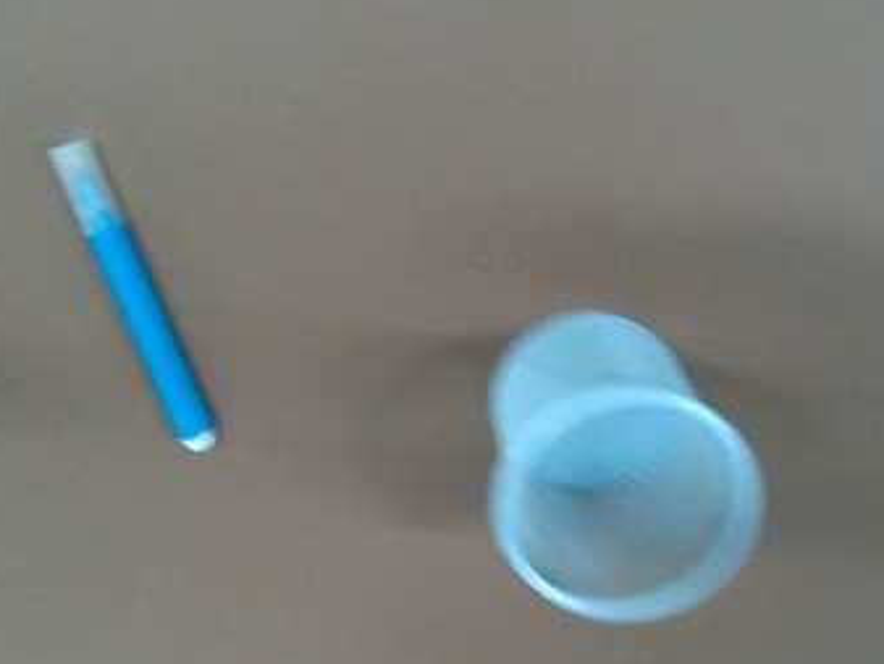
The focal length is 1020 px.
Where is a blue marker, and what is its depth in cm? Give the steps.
Location: (137, 295)
Edge pixels: (67, 143), (206, 449)
Apparent size = sqrt((206 - 67)**2 + (449 - 143)**2) = 336 px
Real size ~ 13.3 cm
Depth = focal length * real size / apparent size = 1020 * 13.3 / 336 = 40.4 cm
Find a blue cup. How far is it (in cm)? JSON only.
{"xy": [625, 468], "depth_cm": 43.6}
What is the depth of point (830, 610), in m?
0.479
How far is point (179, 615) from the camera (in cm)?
47.7
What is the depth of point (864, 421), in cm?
44.0
